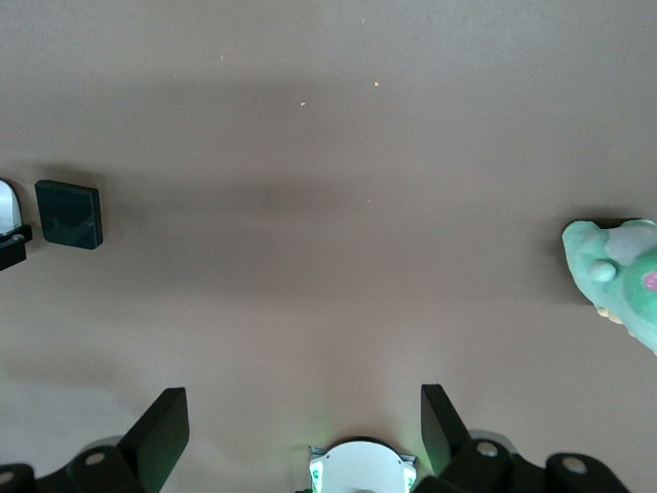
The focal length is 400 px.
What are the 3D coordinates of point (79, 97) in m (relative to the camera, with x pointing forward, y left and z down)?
(0.455, 0.291, -0.175)

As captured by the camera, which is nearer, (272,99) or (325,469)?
(272,99)

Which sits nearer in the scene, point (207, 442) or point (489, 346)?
point (489, 346)

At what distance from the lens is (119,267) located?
557 millimetres

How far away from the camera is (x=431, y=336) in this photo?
57.4 centimetres

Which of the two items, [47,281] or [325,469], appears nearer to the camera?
[47,281]

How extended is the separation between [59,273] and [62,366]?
0.610 ft

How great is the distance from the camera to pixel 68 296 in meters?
0.586

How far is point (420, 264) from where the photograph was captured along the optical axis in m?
0.522

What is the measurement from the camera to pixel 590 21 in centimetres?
38.9

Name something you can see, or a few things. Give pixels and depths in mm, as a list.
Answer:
- phone (69, 214): 506 mm
- toy (620, 278): 400 mm

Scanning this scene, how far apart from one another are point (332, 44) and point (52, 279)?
50.9 centimetres

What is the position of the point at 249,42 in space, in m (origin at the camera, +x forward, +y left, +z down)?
(0.418, 0.086, -0.218)

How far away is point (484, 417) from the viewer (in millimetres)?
640

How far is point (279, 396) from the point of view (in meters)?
0.649

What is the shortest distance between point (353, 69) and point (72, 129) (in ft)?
1.123

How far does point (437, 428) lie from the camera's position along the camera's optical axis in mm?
123

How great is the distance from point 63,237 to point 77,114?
6.48 inches
